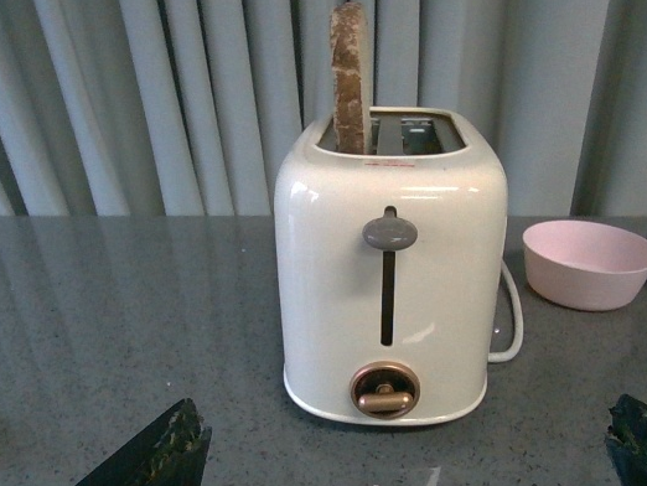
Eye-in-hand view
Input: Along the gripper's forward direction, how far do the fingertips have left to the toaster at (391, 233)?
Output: 124 millimeters
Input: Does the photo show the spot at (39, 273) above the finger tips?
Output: yes
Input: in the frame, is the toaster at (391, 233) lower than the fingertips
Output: no
